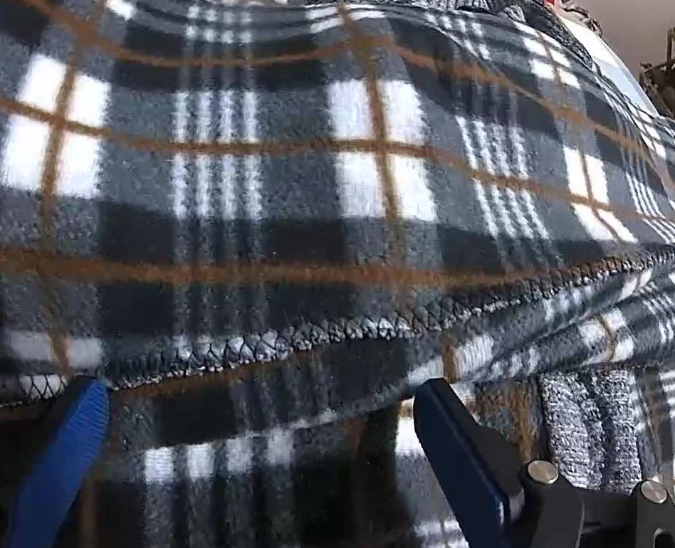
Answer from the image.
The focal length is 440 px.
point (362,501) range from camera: 11.7 cm.
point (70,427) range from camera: 7.8 cm.
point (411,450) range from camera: 12.4 cm.
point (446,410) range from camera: 10.1 cm.
